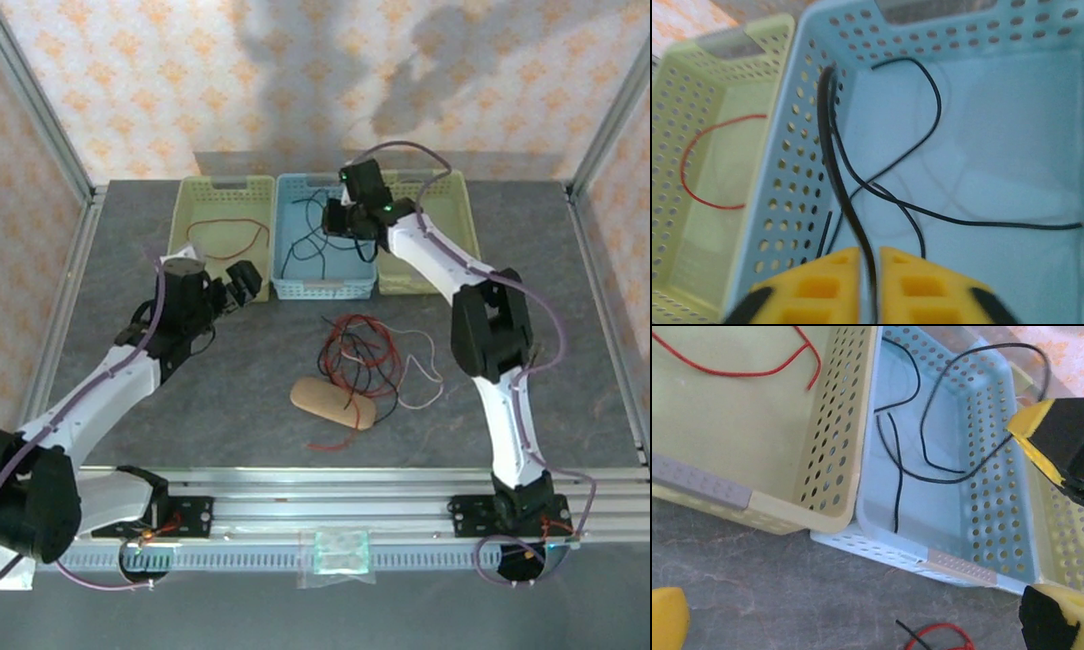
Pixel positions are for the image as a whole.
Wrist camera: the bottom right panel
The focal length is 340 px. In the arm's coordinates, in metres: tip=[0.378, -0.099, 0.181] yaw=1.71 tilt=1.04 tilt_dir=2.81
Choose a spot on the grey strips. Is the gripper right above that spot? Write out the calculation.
Grey strips: pixel (671, 473)
Where the gripper would land: (695, 618)
Offset right in the image ~ -0.041 m
Offset up in the image ~ 0.060 m
Image right, in the arm's axes = (cos(yaw), sin(yaw)) = (cos(1.71), sin(1.71)) = (-0.139, 0.990)
Image up, in the arm's axes = (-sin(yaw), cos(yaw)) = (-0.990, -0.139)
Move = offset right * image right + offset up * image up = -0.041 * (-0.139, 0.990) + 0.060 * (-0.990, -0.139) = (-0.054, -0.049) m
Target = tip + move = (0.378, -0.099) + (-0.054, -0.049) = (0.324, -0.148) m
Length of the move = sqrt((-0.054)**2 + (-0.049)**2) = 0.073 m
Lined up (within 0.02 m)? 0.073 >= 0.02, so no
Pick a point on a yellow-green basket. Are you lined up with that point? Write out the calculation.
Yellow-green basket: pixel (834, 425)
Where the gripper would land: (695, 618)
Offset right in the image ~ 0.069 m
Offset up in the image ~ 0.144 m
Image right, in the arm's axes = (cos(yaw), sin(yaw)) = (cos(1.71), sin(1.71)) = (-0.139, 0.990)
Image up, in the arm's axes = (-sin(yaw), cos(yaw)) = (-0.990, -0.139)
Move = offset right * image right + offset up * image up = 0.069 * (-0.139, 0.990) + 0.144 * (-0.990, -0.139) = (-0.152, 0.048) m
Target = tip + move = (0.378, -0.099) + (-0.152, 0.048) = (0.226, -0.051) m
Length of the move = sqrt((-0.152)**2 + 0.048**2) = 0.159 m
Lined up (within 0.02 m)? 0.159 >= 0.02, so no
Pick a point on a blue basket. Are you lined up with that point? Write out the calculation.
Blue basket: pixel (1006, 520)
Where the gripper would land: (695, 618)
Offset right in the image ~ 0.275 m
Offset up in the image ~ 0.098 m
Image right, in the arm's axes = (cos(yaw), sin(yaw)) = (cos(1.71), sin(1.71)) = (-0.139, 0.990)
Image up, in the arm's axes = (-sin(yaw), cos(yaw)) = (-0.990, -0.139)
Move = offset right * image right + offset up * image up = 0.275 * (-0.139, 0.990) + 0.098 * (-0.990, -0.139) = (-0.135, 0.259) m
Target = tip + move = (0.378, -0.099) + (-0.135, 0.259) = (0.243, 0.160) m
Length of the move = sqrt((-0.135)**2 + 0.259**2) = 0.292 m
Lined up (within 0.02 m)? 0.292 >= 0.02, so no
